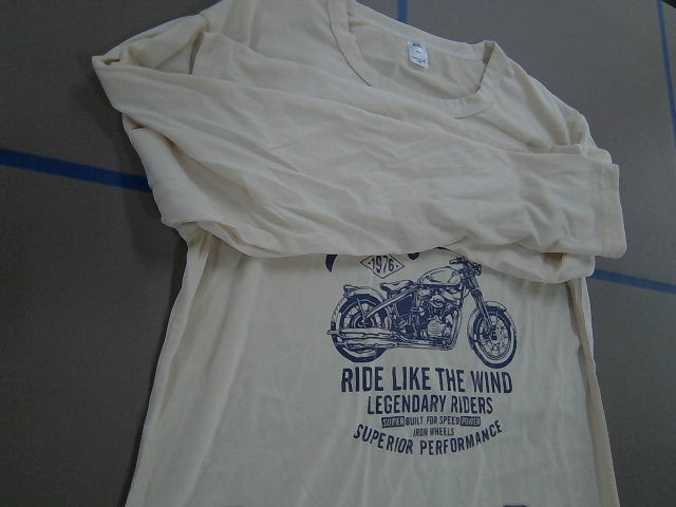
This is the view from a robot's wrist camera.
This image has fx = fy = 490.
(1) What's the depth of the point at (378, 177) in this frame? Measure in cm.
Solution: 39.2
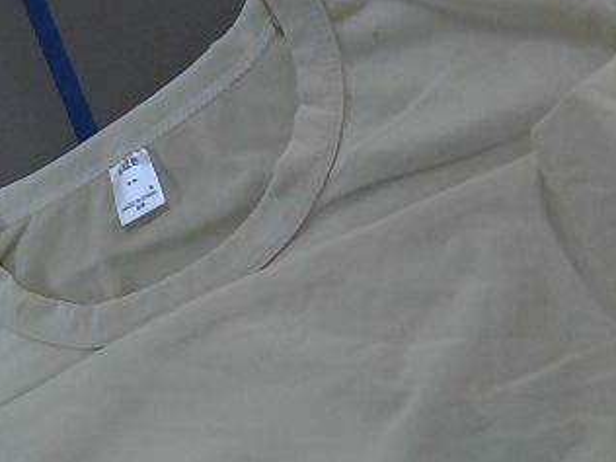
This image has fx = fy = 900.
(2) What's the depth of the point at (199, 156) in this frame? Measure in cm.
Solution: 34.3
